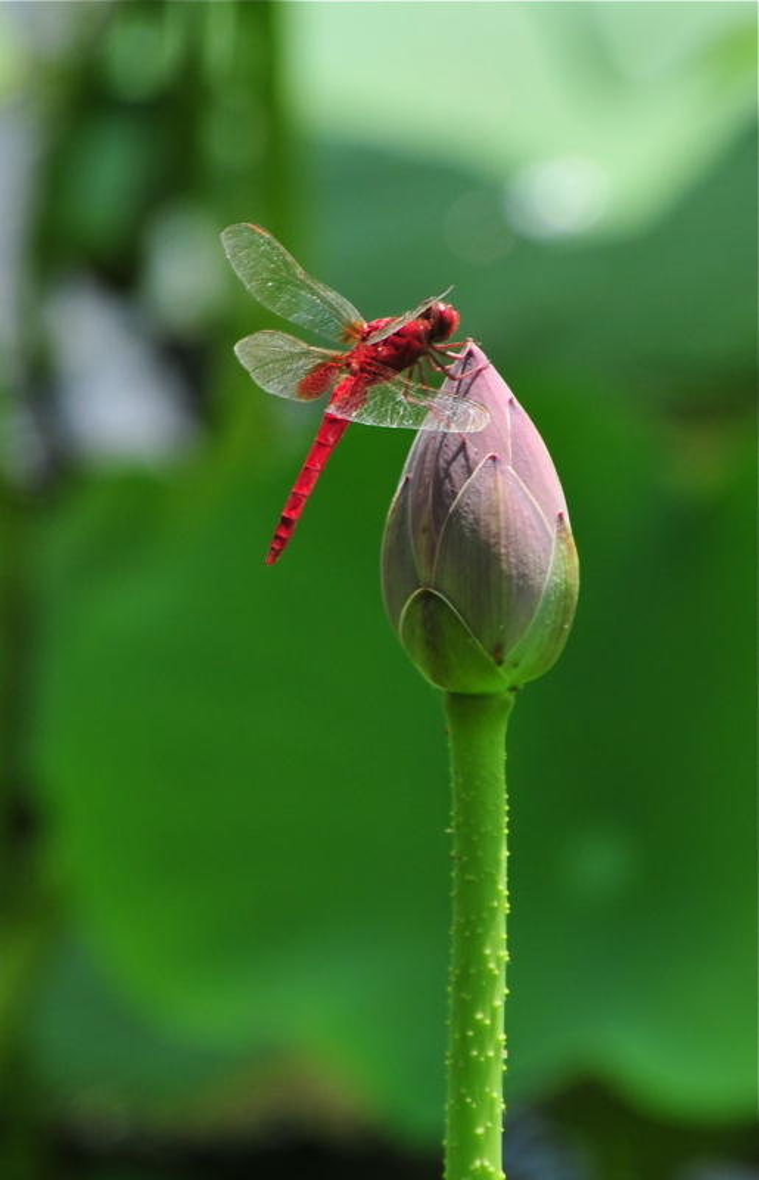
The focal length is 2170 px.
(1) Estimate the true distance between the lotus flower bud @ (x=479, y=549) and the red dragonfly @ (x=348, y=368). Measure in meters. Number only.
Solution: 0.088
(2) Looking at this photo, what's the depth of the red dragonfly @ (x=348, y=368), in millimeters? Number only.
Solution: 341
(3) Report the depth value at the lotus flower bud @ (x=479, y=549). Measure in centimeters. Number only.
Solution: 26.0
